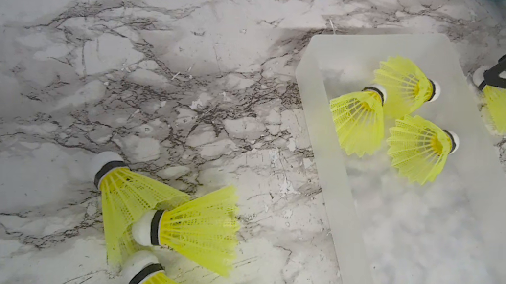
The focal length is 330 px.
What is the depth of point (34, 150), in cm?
26.5
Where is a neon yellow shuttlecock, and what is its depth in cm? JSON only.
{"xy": [421, 145], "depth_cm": 33.8}
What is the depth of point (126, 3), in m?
0.336
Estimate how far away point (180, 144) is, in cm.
30.0
